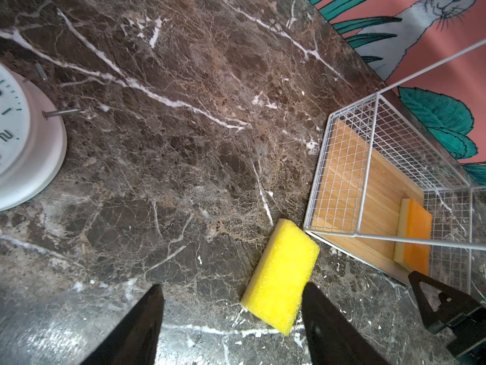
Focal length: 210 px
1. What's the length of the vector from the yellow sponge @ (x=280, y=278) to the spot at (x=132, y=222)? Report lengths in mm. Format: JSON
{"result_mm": 188}
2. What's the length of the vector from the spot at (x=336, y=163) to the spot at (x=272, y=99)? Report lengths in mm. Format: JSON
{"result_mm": 142}
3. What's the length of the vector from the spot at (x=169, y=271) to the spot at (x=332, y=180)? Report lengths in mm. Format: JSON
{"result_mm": 269}
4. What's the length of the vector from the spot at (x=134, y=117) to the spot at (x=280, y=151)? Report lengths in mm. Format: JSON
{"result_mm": 201}
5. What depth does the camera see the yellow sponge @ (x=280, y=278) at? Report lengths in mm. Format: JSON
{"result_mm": 269}
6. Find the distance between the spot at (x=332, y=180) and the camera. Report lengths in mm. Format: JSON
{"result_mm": 341}
